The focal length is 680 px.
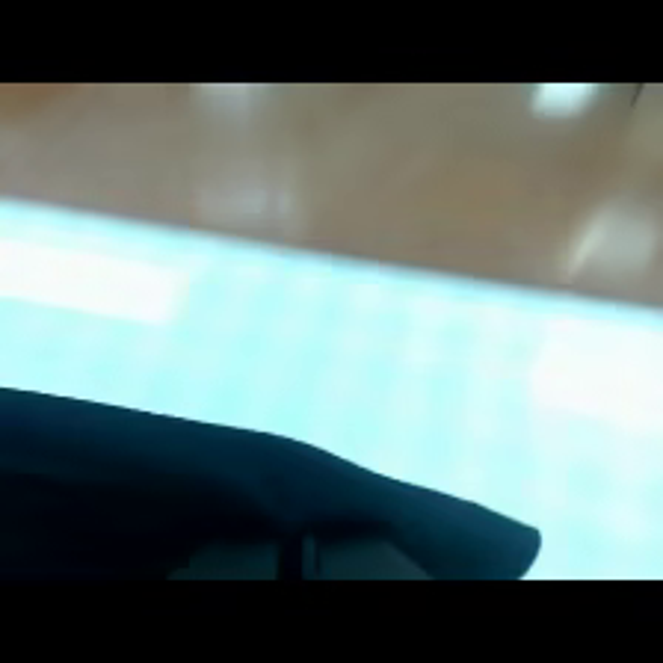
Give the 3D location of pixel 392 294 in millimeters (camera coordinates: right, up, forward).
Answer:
(133, 94, 866)

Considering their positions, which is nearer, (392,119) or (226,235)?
(392,119)

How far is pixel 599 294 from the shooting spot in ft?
2.689

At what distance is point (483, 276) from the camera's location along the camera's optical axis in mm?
847

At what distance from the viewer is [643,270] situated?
0.768 metres

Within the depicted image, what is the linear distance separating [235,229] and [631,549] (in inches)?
23.39

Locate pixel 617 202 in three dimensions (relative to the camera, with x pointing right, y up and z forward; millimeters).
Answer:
(334, 168, 691)

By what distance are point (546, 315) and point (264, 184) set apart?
1.240ft

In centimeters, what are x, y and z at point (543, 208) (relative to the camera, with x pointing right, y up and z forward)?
(27.1, 17.0, 72.1)

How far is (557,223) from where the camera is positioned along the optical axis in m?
0.737

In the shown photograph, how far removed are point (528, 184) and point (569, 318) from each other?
205 mm

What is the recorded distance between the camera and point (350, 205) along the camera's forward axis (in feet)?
2.634

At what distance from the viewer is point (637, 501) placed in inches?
27.02

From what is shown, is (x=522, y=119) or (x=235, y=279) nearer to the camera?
(x=522, y=119)

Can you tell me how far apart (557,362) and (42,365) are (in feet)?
2.029

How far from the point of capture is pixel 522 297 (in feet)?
2.787

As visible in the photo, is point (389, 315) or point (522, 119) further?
point (389, 315)

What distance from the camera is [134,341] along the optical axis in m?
0.847

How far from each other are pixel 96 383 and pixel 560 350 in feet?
1.816

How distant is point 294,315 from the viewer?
85.8 cm

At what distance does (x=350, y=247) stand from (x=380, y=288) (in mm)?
65
